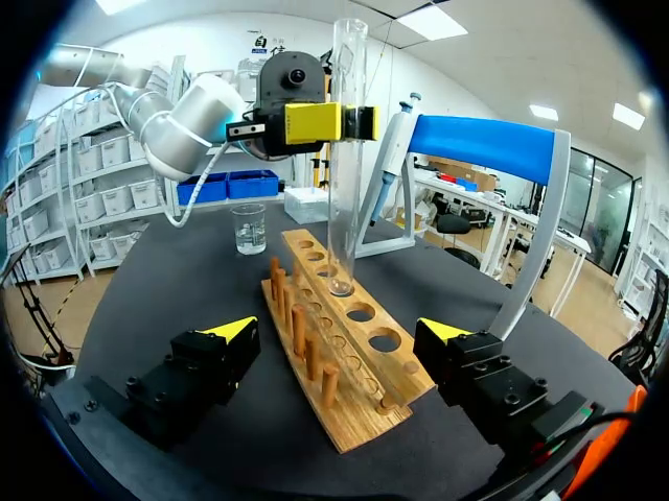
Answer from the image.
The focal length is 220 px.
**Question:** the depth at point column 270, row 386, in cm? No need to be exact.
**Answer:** It's roughly 17 centimeters from the lens.

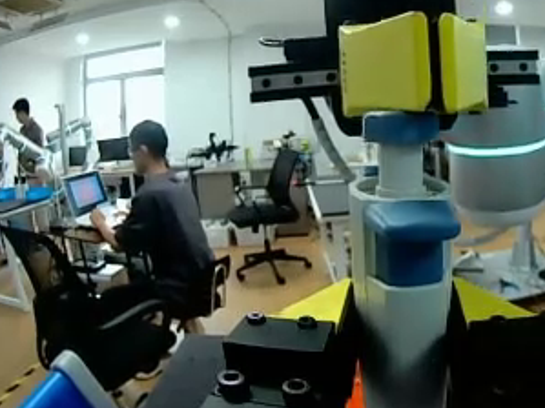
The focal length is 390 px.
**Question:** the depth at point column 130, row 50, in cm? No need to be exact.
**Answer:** It's roughly 547 centimeters from the lens.

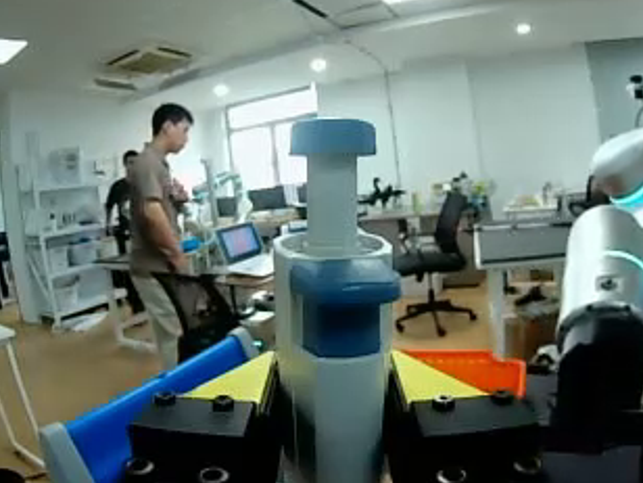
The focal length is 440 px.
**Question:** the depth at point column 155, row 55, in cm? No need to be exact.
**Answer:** It's roughly 382 centimeters from the lens.

